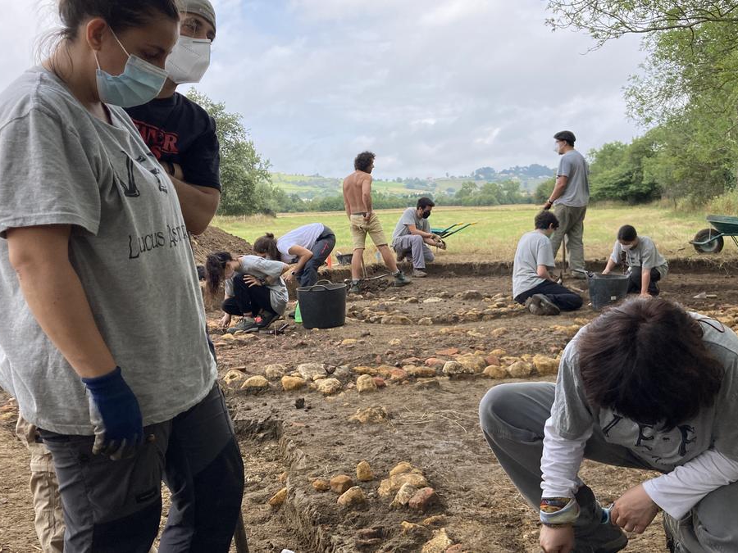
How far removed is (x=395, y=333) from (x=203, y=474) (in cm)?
411

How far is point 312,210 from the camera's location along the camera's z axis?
38.3 m

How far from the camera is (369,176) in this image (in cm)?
806

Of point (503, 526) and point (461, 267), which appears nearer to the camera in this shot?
point (503, 526)

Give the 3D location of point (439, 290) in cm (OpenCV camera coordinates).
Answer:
(94, 19, 839)

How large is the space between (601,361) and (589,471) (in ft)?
4.48

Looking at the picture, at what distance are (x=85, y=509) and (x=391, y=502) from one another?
4.39 ft

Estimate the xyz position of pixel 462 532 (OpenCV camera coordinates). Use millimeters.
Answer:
(321, 881, 2164)

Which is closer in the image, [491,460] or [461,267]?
[491,460]

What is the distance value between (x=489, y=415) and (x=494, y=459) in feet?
2.89

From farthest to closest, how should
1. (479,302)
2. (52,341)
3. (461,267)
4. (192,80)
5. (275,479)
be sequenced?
1. (461,267)
2. (479,302)
3. (275,479)
4. (192,80)
5. (52,341)

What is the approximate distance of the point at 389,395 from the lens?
3765 millimetres

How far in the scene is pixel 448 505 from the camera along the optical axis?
237cm

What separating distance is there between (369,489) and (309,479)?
29cm

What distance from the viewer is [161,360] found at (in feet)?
4.57

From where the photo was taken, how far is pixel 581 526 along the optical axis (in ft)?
6.00

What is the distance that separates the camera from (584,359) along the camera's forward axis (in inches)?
58.5

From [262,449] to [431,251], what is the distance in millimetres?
7352

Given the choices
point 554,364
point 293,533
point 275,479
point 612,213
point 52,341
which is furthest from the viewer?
point 612,213

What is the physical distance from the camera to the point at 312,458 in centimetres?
286

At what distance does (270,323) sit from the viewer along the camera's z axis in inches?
243

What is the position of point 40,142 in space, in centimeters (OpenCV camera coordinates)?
(-58, -24, 118)

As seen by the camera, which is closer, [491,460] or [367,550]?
[367,550]
